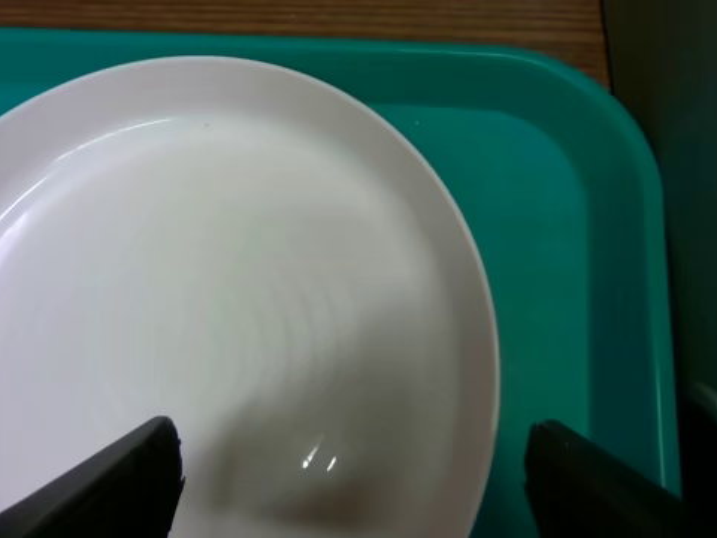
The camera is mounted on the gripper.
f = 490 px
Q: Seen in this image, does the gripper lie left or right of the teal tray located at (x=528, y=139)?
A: left
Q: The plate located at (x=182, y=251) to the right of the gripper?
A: no
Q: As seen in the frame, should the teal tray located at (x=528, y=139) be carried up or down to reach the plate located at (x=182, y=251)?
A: down
